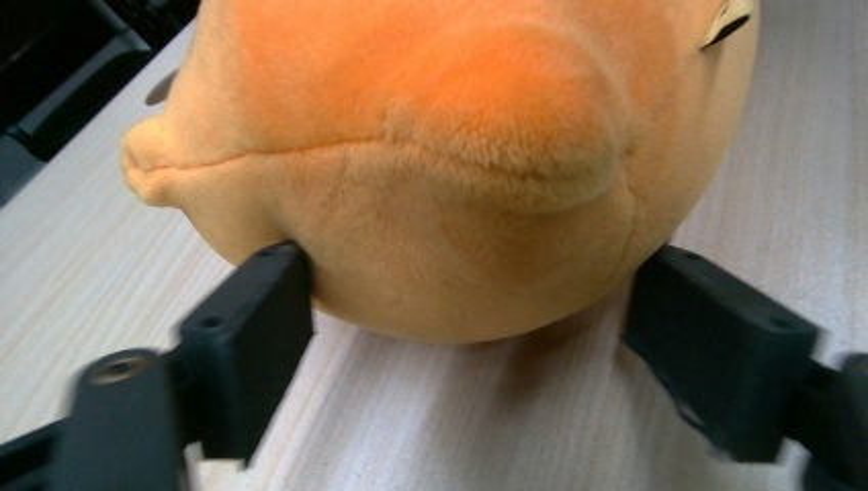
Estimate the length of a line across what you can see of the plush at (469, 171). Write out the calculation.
Real size ≈ 11.8 cm
Edge pixels: (125, 171), (713, 171)
Size in the image = 713 - 125 = 588 px
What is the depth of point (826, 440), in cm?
5.6
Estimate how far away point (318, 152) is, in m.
0.073
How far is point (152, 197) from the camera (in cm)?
9.4
